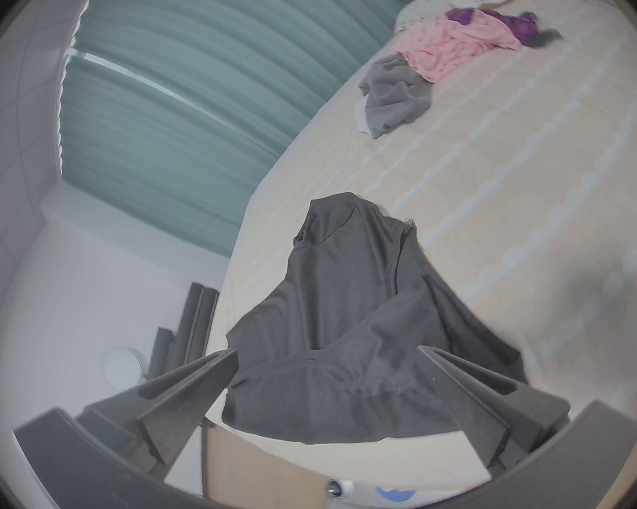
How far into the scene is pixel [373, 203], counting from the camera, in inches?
About 11.8 in.
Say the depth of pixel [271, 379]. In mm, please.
About 313 mm.
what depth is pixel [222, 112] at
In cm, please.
About 122.0 cm.
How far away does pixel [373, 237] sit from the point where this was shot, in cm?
About 25.4 cm.
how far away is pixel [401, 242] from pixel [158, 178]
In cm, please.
About 236.8 cm.
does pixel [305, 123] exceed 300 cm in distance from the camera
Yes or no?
No.
